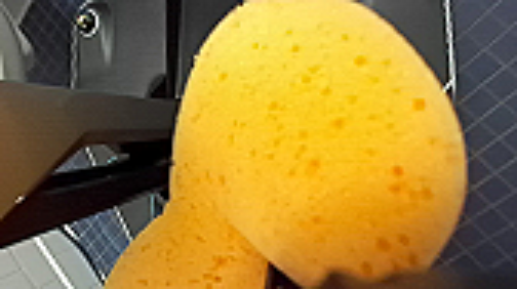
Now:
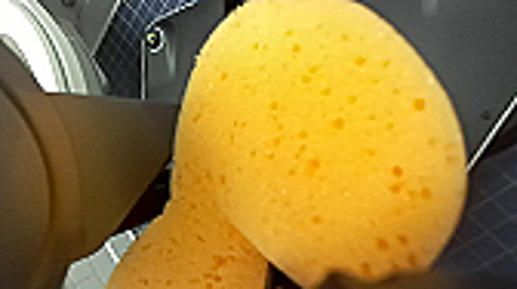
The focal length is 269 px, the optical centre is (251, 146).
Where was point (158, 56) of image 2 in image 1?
[92, 41]
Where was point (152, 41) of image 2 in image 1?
[84, 24]
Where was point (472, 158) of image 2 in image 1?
hidden
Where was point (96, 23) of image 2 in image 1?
out of view
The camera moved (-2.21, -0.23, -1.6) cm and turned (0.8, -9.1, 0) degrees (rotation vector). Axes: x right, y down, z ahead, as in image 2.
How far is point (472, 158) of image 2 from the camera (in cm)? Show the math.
In image 1: hidden, so can't triangulate
Estimated depth ≈ 32.1 cm
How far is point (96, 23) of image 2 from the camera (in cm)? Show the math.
In image 1: out of view, so can't triangulate
Estimated depth ≈ 92.3 cm
